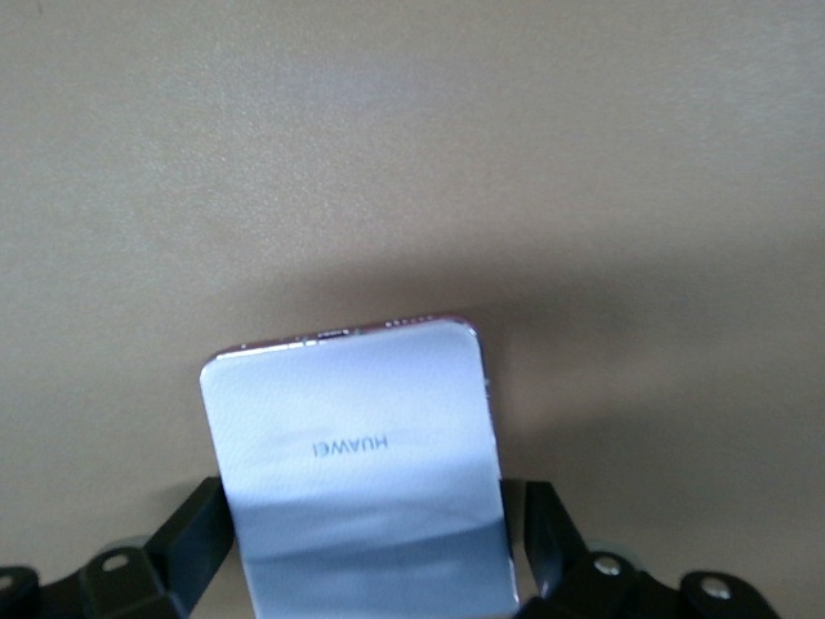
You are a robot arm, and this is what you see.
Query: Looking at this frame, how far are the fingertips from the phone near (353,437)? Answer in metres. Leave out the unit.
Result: 0.048
